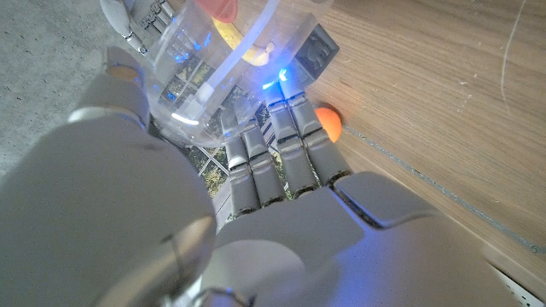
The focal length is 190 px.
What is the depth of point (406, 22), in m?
0.17
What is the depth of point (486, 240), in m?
0.38
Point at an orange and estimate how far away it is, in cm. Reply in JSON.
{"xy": [328, 118], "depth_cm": 38.3}
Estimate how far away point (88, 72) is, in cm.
74.8
